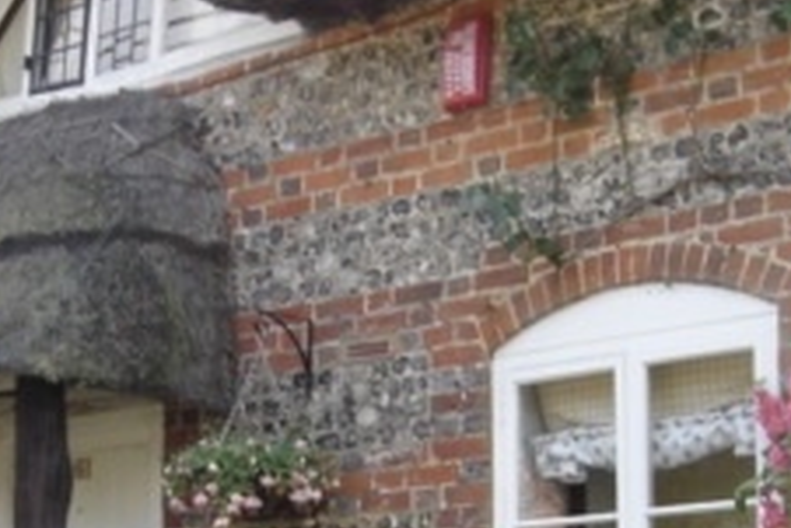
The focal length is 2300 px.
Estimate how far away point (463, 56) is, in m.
8.516
